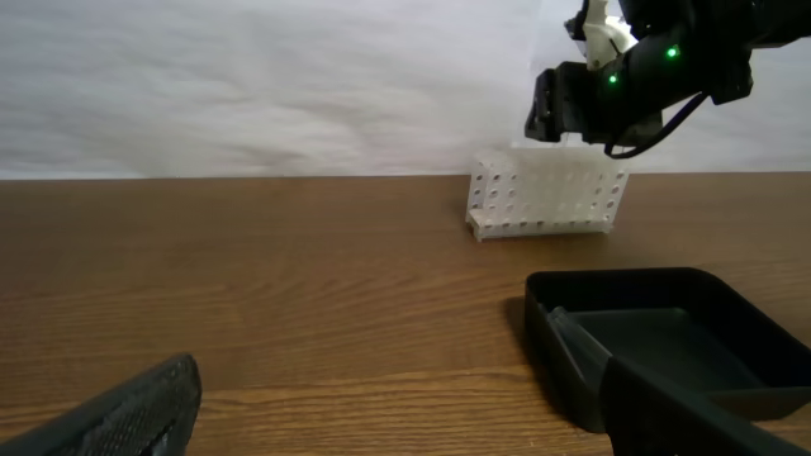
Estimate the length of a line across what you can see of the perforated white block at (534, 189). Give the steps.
Physical span ≈ 19.1 cm
Endpoints: (467, 194), (627, 183)
Span in pixels = √((627 - 467)² + (194 - 183)²) = 160 px
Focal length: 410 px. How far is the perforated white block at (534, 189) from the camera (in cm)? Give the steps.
Depth = focal length × physical span / span in pixels = 410 × 19.1 / 160 = 48.9 cm
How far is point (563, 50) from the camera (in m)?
0.578
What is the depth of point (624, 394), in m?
0.086
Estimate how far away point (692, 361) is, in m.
0.334
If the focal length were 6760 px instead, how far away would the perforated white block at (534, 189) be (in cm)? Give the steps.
Depth = focal length × physical span / span in pixels = 6760 × 19.1 / 160 = 807.0 cm
